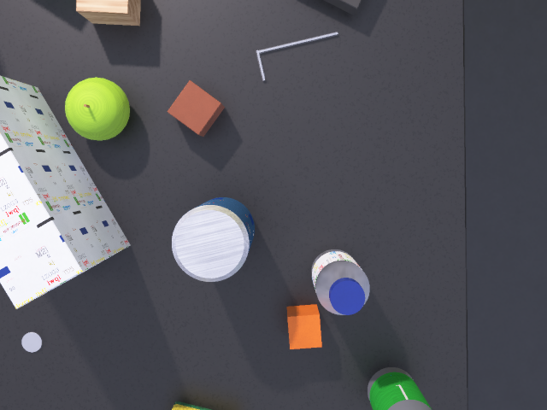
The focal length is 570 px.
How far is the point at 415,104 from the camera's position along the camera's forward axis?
0.59 meters

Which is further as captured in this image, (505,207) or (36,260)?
(505,207)

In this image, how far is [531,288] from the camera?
1308mm

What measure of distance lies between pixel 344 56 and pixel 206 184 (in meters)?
0.19

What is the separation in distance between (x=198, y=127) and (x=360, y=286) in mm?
218

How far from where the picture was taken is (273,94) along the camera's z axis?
59.5 centimetres

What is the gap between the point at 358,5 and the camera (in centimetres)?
56.2

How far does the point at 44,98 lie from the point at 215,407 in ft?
1.23

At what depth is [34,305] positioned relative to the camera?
61.3 centimetres

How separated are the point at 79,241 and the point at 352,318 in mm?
292

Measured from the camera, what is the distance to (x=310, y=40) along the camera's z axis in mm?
588

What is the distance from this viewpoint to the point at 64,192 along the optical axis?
511 millimetres

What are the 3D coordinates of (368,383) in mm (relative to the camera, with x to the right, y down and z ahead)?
(102, 191, 616)

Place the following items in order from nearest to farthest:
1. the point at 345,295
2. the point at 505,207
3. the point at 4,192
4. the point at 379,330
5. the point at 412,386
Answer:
1. the point at 4,192
2. the point at 345,295
3. the point at 412,386
4. the point at 379,330
5. the point at 505,207

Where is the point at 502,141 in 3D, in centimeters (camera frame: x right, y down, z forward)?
(51.1, -14.2, 128.5)

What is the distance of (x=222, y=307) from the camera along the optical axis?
61.1cm

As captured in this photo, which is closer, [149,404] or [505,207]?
[149,404]
